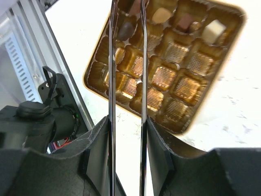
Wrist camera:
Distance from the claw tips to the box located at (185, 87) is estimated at 15 centimeters.
